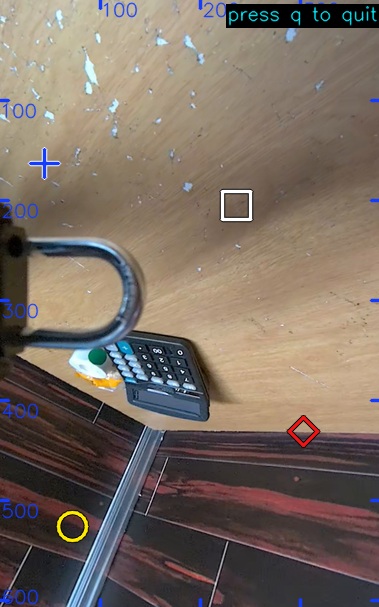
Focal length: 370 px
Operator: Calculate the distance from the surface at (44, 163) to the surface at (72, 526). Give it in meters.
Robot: ~0.708 m
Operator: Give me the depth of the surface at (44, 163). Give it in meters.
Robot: ~0.262 m
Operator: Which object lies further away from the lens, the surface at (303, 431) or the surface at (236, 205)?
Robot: the surface at (303, 431)
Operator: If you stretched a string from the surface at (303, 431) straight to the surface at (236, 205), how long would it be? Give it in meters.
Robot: ~0.402 m
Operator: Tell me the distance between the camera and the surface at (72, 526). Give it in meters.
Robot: ~0.725 m
